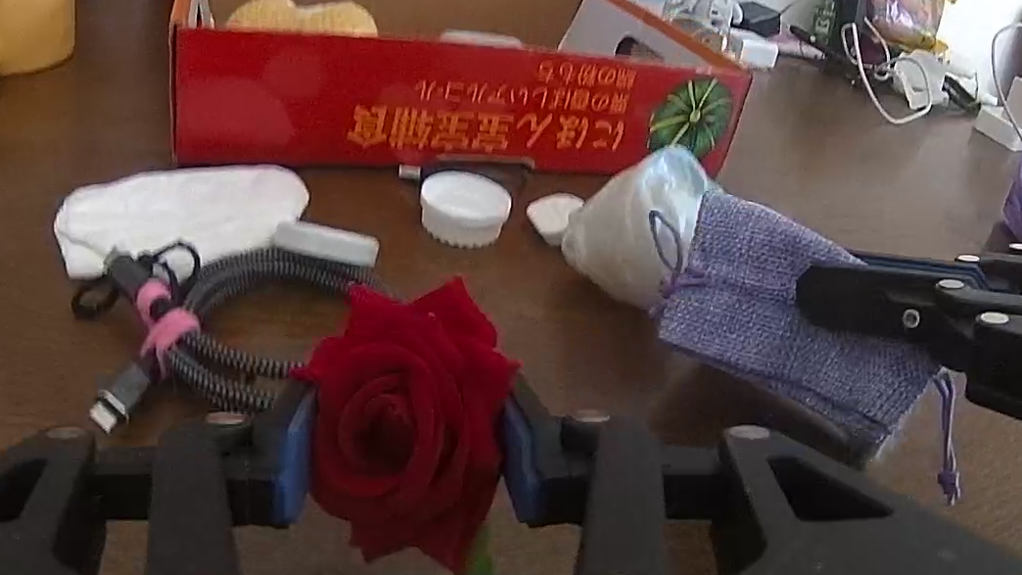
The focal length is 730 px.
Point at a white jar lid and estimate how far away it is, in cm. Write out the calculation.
Pixel: (465, 209)
Endpoints: (422, 209), (510, 209)
Size in the image = 510 - 422 = 88 px
True size ≈ 4.0 cm
Depth = focal length × true size / size in the image = 730 × 4.0 / 88 = 33.2 cm
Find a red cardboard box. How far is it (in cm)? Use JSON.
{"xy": [601, 84], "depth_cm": 37.8}
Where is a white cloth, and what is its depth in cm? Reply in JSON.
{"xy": [215, 209], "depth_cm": 29.9}
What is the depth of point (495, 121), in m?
0.376
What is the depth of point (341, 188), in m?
0.357
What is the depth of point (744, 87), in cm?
40.3
